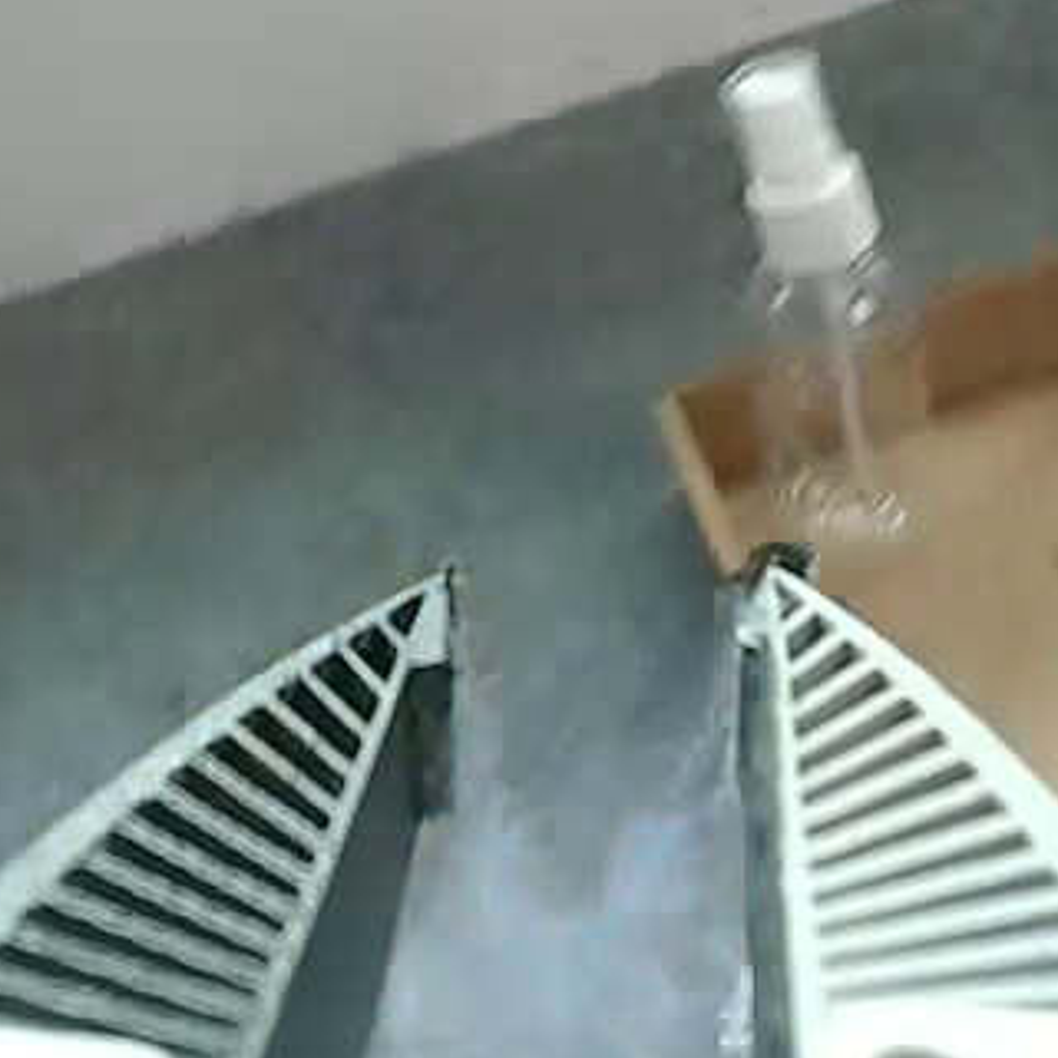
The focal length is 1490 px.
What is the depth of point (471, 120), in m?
0.508
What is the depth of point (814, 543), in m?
0.381
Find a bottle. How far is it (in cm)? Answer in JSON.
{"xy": [838, 398], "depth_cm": 33.2}
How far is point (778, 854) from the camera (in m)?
0.101
